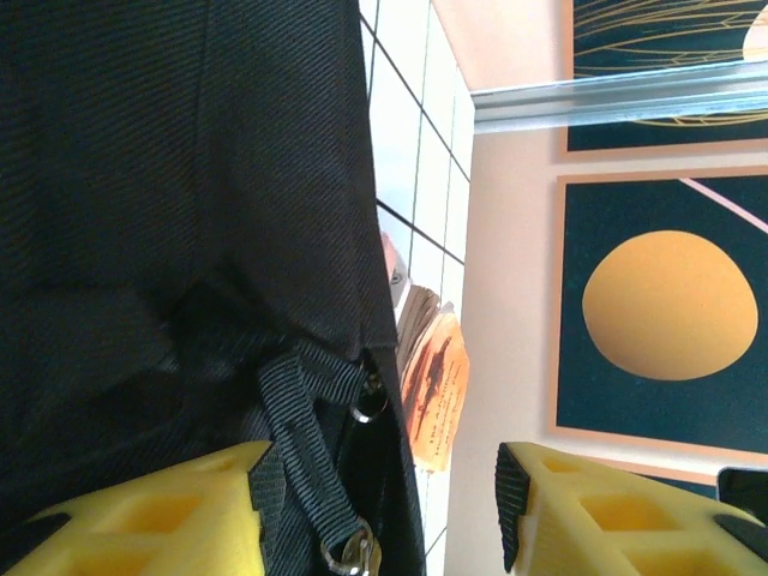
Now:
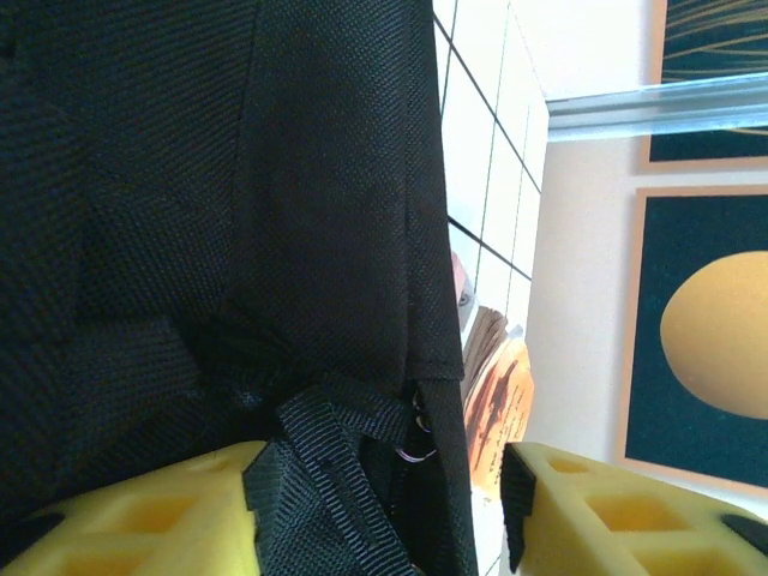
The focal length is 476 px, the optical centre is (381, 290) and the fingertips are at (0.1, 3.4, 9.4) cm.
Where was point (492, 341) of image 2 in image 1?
[426, 317]
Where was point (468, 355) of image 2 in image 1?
[403, 332]
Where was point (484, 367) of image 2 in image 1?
[418, 342]
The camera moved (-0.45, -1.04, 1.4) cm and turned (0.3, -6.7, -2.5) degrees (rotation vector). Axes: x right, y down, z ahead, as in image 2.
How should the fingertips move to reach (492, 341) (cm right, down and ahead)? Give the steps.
In image 1: (426, 317)
Lens distortion: small
Corrected for the turn = (426, 317) rotated by (-0.3, 6.7, 2.5) degrees = (482, 323)
Shift in y = 323 - 341 = -18 px
Pixels from centre = 323 - 290 = 33 px
Depth = (focal length * move down - pixels from centre * move ahead) / shift = (476 * (-1.04) - 33 * 1.4) / (-18) = (-495.04 - 46.2) / (-18) = -541.24 / (-18) = 30.1 cm
Right of the camera = (x - centre x) * depth / focal length = (492 - 381) * 30.1 / 476 = 7.0 cm
Down from the camera = (y - centre y) * depth / focal length = (341 - 290) * 30.1 / 476 = 3.2 cm
From the fingertips = (right, down, depth) - fingertips = (7.0, 3.2, 30.1) - (0.1, 3.4, 9.4) = (6.9, -0.2, 20.7) cm
Between the fingers? no
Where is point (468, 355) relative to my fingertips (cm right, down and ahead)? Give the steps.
In image 1: (403, 332)
Lens distortion: small
Corrected for the turn = (403, 332) rotated by (-0.3, 6.7, 2.5) degrees = (457, 337)
Shift in y = 337 - 355 = -18 px
Pixels from centre = 337 - 290 = 47 px
Depth = (focal length * move down - pixels from centre * move ahead) / shift = (476 * (-1.04) - 47 * 1.4) / (-18) = (-495.04 - 65.8) / (-18) = -560.84 / (-18) = 31.2 cm
Right of the camera = (x - centre x) * depth / focal length = (468 - 381) * 31.2 / 476 = 5.7 cm
Down from the camera = (y - centre y) * depth / focal length = (355 - 290) * 31.2 / 476 = 4.3 cm
From the fingertips = (right, down, depth) - fingertips = (5.7, 4.3, 31.2) - (0.1, 3.4, 9.4) = (5.6, 0.9, 21.8) cm
Between the fingers? no
